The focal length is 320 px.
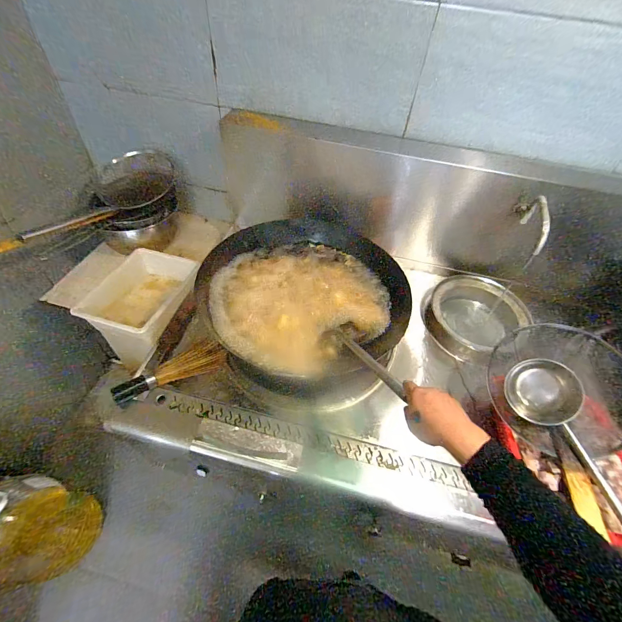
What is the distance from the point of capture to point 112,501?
1.24 metres

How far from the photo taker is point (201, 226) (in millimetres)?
1321

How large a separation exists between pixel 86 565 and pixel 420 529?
118.7cm

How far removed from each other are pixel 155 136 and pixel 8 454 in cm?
118.6

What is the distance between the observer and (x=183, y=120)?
1.14 m

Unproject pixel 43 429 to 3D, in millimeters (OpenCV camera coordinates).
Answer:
(-980, 434, 1179)

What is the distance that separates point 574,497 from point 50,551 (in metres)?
1.51

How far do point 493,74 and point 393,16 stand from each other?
30.2 centimetres

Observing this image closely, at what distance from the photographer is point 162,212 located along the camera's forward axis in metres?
1.22

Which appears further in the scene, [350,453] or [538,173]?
[538,173]

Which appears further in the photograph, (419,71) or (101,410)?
(101,410)

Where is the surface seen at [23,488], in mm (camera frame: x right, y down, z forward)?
(-942, 581, 1051)

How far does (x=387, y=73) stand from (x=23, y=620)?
197.2 cm

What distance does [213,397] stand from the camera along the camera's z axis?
821 mm

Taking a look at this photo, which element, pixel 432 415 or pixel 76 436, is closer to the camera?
pixel 432 415

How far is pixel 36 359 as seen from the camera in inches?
45.08

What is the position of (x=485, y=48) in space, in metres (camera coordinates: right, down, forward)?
(0.444, -0.669, 0.818)

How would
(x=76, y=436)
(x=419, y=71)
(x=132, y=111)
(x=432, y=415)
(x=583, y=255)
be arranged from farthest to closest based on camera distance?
(x=76, y=436)
(x=132, y=111)
(x=583, y=255)
(x=419, y=71)
(x=432, y=415)

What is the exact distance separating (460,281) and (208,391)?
0.89 m

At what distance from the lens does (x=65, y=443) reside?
1234mm

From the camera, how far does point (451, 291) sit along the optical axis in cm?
110.6

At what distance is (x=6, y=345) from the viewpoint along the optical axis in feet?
3.39

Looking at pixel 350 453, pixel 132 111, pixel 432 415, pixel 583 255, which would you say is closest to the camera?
pixel 432 415
